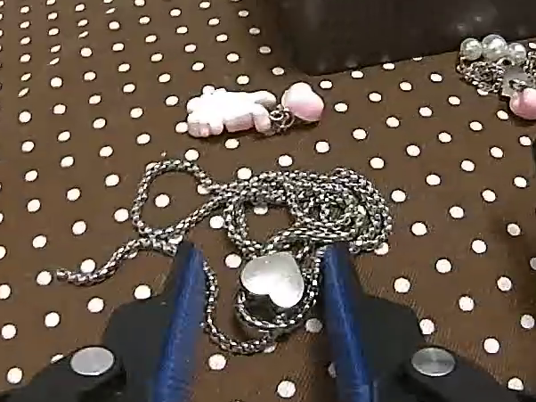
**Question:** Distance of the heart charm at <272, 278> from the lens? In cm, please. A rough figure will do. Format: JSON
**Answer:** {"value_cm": 12}

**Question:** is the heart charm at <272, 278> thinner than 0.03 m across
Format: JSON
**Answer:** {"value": true}

